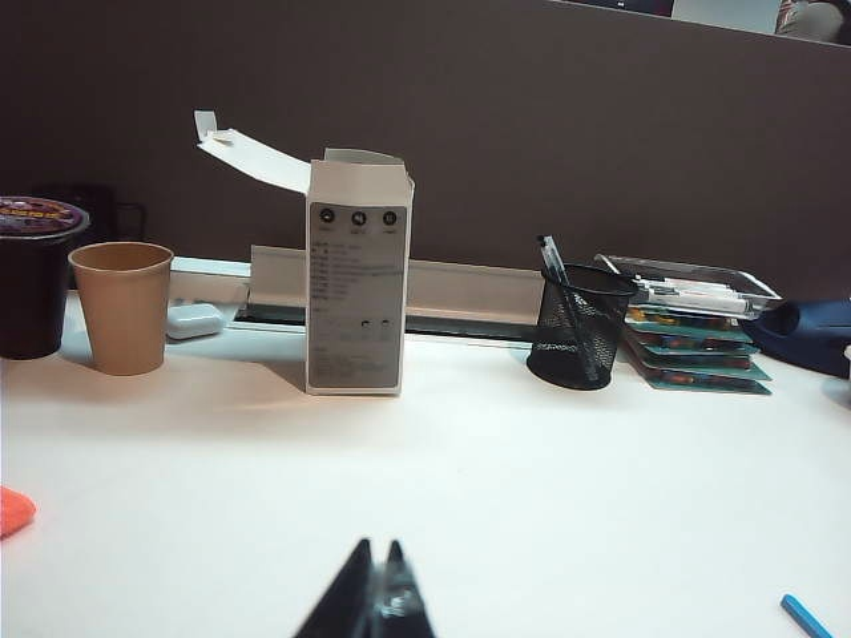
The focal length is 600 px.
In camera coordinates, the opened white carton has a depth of 46.4 centimetres.
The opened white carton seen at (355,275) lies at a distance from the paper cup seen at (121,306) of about 18.1 centimetres.
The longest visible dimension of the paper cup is 11.0 centimetres.
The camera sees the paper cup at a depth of 46.7 centimetres.
